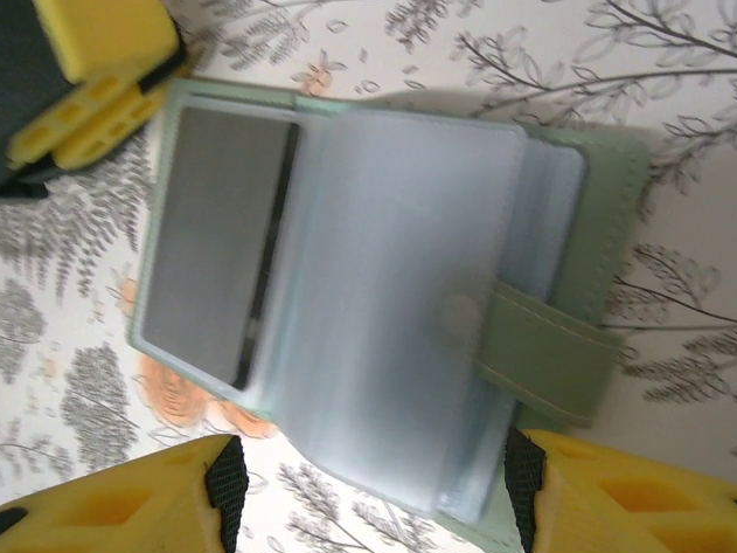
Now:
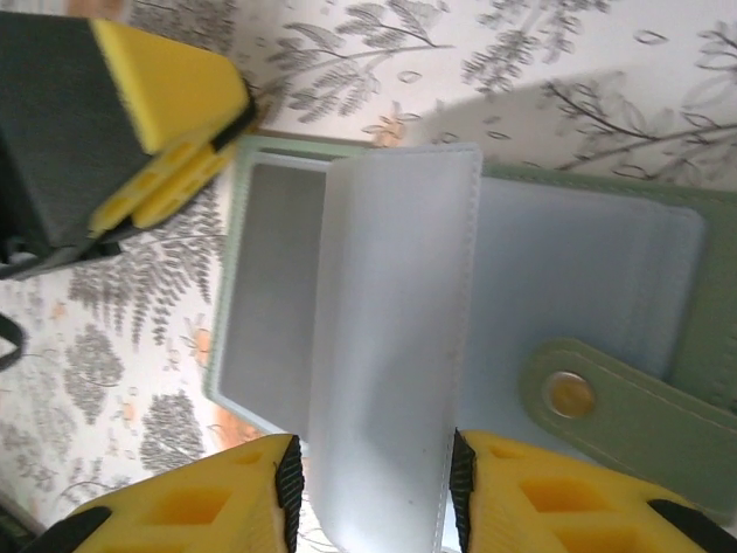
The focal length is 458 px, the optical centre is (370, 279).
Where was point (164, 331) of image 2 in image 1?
[89, 283]
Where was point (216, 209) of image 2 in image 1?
[146, 157]
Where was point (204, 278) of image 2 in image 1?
[133, 227]
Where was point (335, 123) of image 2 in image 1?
[266, 70]
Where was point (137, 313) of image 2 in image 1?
[61, 266]
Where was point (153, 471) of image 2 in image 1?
[74, 428]
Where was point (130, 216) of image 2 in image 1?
[52, 153]
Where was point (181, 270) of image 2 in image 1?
[109, 220]
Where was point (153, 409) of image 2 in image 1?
[76, 364]
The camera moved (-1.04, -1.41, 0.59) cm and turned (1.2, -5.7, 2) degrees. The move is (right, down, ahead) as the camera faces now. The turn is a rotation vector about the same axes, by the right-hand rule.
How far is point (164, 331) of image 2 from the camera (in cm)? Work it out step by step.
In image 1: (89, 283)
Lens distortion: small
Without the rotation = (89, 283) rotated by (-1.2, 5.7, -2) degrees = (149, 301)
Disparity in y = 301 - 331 = -30 px
Pixels from centre = 301 - 279 = 22 px
Depth = (focal length * move down - pixels from centre * move ahead) / disparity = (458 * (-1.41) - 22 * 0.59) / (-30) = (-645.78 - 12.98) / (-30) = -658.76 / (-30) = 22.0 cm
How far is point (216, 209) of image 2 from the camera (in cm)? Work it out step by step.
In image 1: (146, 157)
Lens distortion: small
Without the rotation = (146, 157) rotated by (-1.2, 5.7, -2) degrees = (197, 179)
Disparity in y = 179 - 209 = -30 px
Pixels from centre = 179 - 279 = -100 px
Depth = (focal length * move down - pixels from centre * move ahead) / disparity = (458 * (-1.41) - (-100) * 0.59) / (-30) = (-645.78 - (-59)) / (-30) = -586.78 / (-30) = 19.6 cm
